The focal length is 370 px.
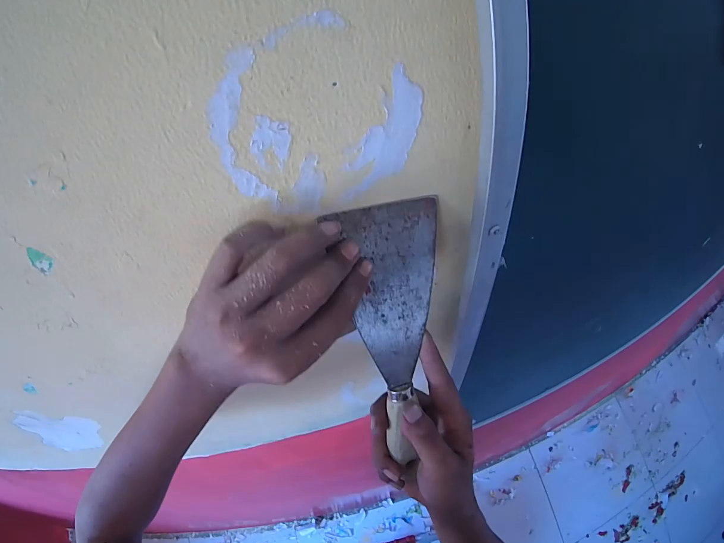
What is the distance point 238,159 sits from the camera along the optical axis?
16.3 centimetres

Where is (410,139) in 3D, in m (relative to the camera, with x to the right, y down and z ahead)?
(0.027, -0.069, 0.185)

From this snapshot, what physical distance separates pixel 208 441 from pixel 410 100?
454 mm

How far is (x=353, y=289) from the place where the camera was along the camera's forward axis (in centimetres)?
19.8

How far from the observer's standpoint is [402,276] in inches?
8.80

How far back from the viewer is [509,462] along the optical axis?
4.917ft

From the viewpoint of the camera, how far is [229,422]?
15.31 inches

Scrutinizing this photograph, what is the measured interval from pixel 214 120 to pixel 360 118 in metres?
0.069

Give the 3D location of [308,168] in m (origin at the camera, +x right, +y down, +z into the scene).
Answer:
(-0.026, -0.052, 0.180)

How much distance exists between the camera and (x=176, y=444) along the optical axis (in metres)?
0.220

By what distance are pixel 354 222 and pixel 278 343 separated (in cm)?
8.1

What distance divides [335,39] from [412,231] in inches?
4.65

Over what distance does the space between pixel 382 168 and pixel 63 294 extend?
0.703ft

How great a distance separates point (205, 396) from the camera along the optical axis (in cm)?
21.5

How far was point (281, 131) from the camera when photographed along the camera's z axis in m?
0.161

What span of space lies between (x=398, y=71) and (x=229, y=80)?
0.078m

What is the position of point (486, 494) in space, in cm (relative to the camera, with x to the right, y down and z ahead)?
(62.1, 102.6, 142.2)

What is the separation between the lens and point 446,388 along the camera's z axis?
23.7cm
